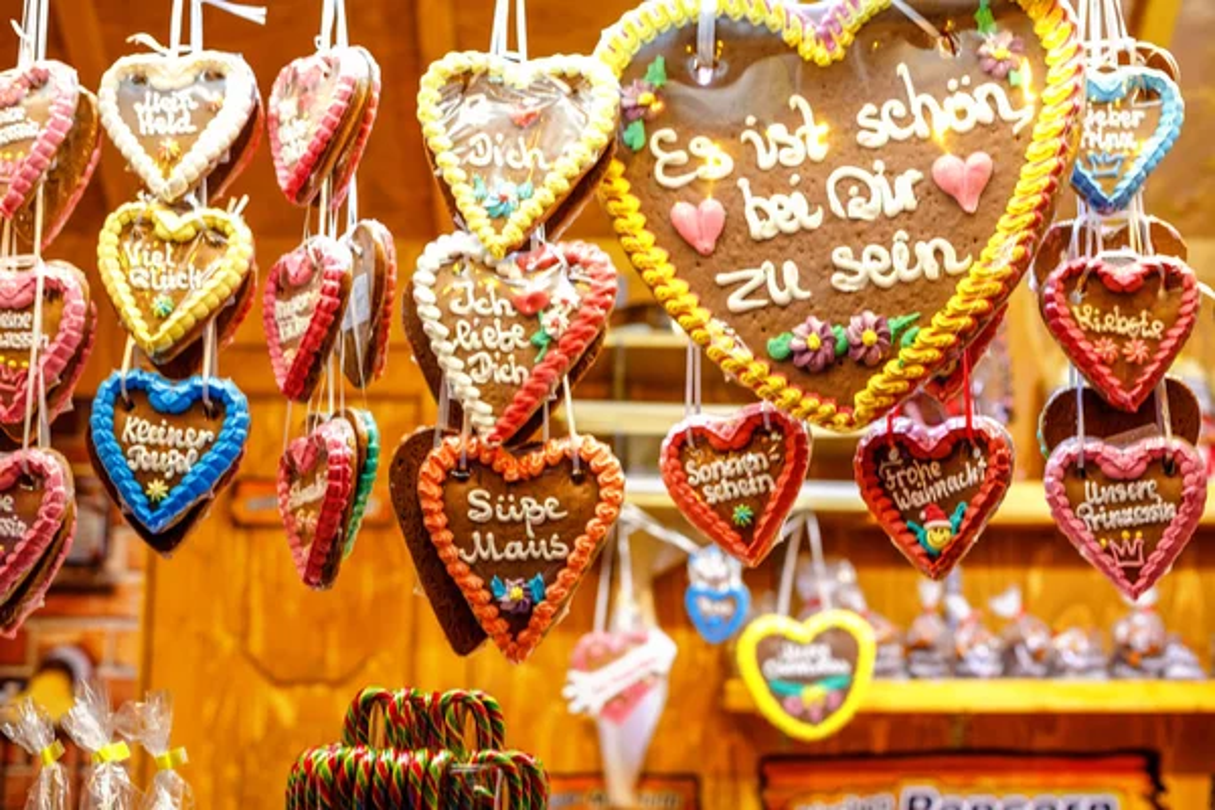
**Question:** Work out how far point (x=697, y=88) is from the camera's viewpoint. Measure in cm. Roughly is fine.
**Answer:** It's 156 cm away.

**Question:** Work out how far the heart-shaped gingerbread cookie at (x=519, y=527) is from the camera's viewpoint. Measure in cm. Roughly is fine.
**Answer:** It's 156 cm away.

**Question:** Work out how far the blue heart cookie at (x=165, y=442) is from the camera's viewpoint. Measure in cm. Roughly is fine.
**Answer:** It's 164 cm away.

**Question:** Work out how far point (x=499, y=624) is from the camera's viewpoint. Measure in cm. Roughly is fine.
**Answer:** It's 156 cm away.

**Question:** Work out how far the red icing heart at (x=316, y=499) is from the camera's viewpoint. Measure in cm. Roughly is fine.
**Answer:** It's 162 cm away.

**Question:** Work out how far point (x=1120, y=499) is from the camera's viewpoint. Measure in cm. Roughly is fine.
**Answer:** It's 169 cm away.

